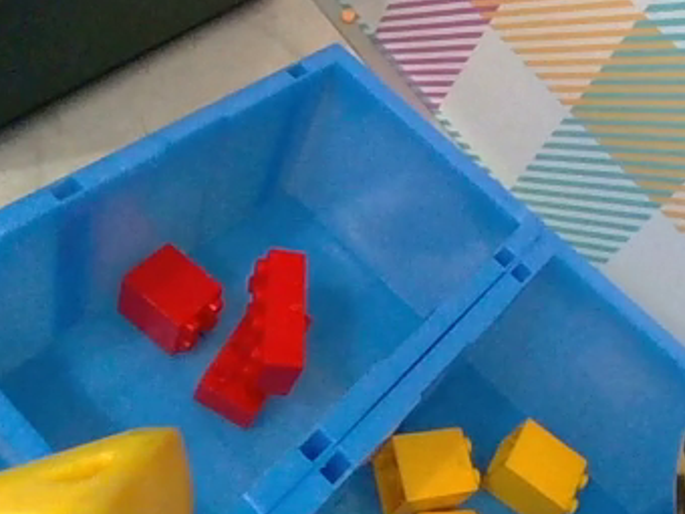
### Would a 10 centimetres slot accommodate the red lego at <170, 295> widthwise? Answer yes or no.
Yes.

